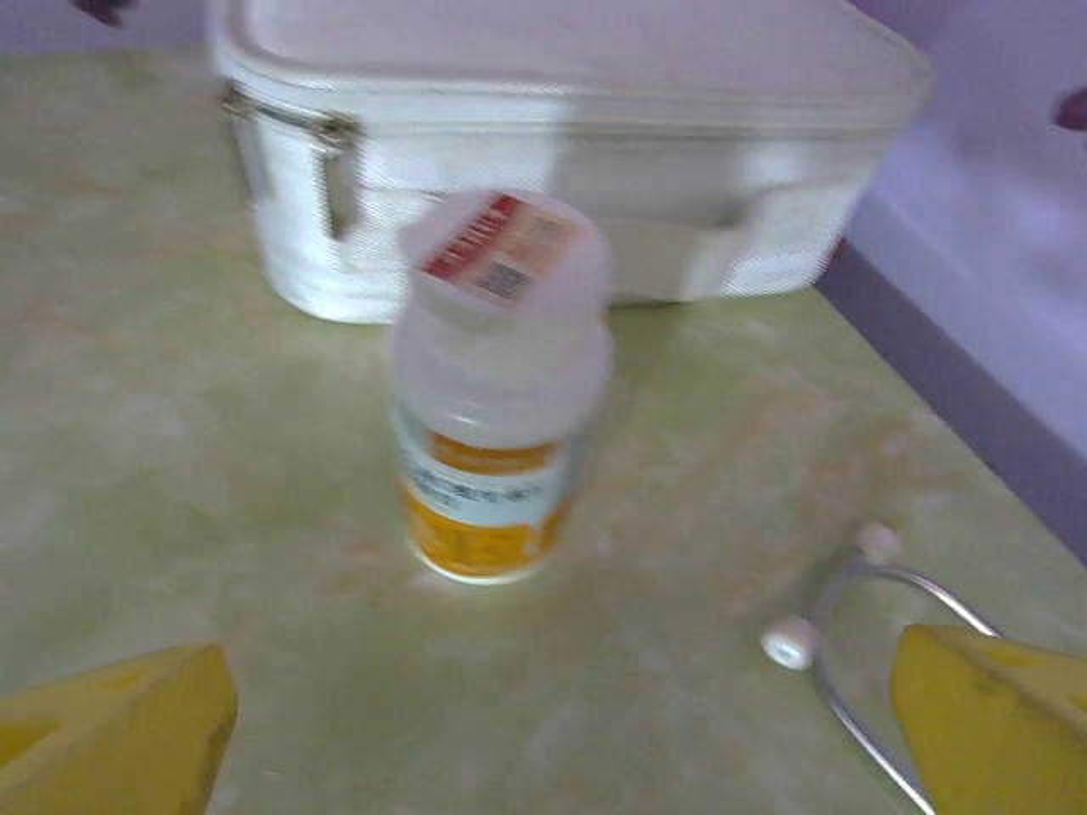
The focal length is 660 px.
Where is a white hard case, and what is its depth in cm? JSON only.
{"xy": [559, 151], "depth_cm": 20.6}
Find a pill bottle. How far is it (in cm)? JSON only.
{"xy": [501, 391], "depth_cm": 13.0}
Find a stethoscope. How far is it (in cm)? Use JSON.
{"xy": [788, 644], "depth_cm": 18.3}
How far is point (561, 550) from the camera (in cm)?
20.6
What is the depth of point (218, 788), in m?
0.155
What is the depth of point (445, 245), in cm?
12.5
